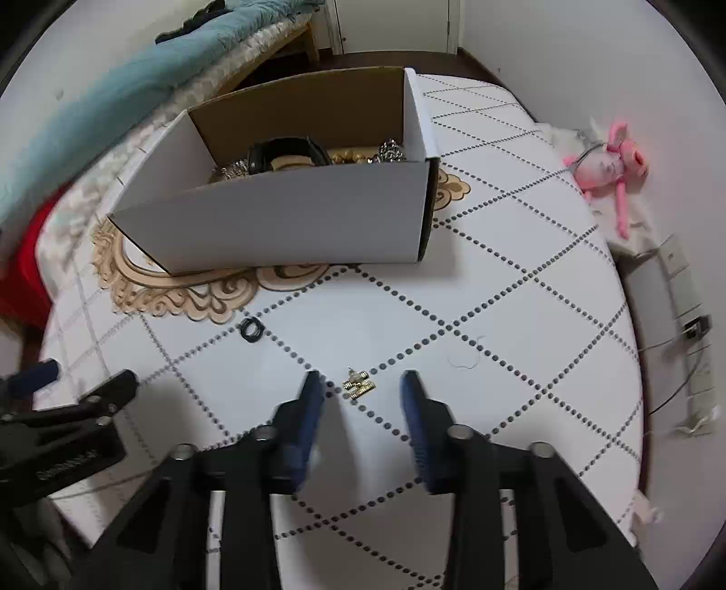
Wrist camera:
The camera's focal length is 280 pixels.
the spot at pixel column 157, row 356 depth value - 14.5 centimeters
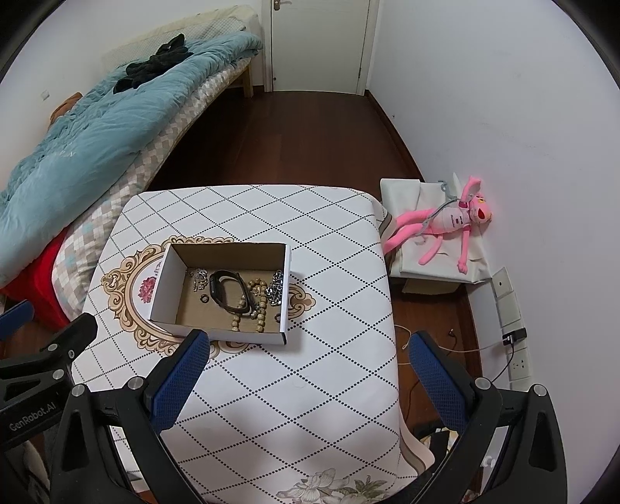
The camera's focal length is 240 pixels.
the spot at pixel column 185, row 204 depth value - 43.9 centimeters
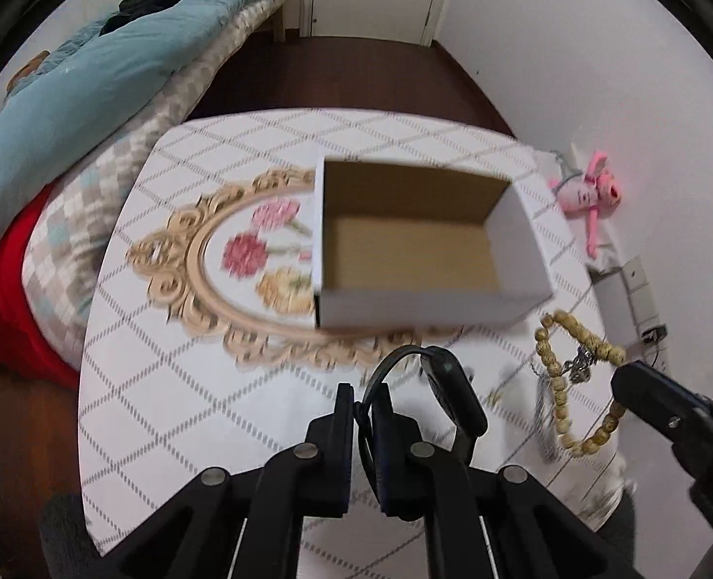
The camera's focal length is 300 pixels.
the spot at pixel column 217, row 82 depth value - 116.0 centimeters
